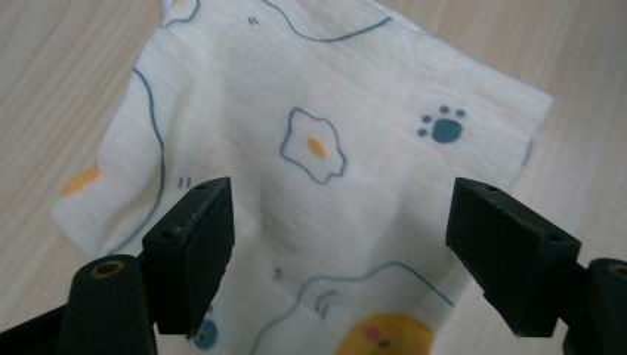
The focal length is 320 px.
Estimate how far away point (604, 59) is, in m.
0.140
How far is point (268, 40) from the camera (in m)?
0.140
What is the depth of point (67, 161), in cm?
13.9
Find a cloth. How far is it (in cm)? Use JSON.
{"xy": [303, 98], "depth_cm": 13.4}
